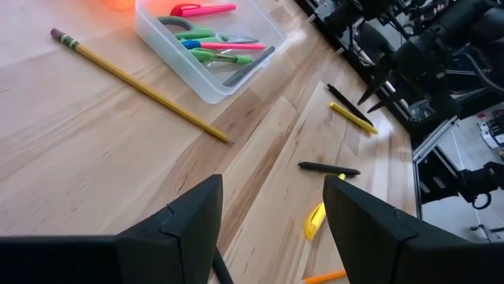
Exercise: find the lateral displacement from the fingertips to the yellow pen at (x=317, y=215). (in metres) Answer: right 0.07
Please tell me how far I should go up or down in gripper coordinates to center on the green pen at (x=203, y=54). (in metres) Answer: up 0.05
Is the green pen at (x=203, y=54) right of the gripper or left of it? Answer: left
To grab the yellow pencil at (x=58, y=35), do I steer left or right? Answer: left
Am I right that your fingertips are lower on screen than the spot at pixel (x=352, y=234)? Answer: Nope.
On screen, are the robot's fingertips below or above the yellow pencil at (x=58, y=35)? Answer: Below.
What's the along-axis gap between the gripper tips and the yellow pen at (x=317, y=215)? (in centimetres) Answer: 16
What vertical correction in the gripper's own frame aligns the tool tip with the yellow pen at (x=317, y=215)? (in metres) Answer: down 0.13
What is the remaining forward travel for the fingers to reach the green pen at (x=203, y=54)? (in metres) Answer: 0.21
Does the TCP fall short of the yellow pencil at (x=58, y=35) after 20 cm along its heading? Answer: Nope.
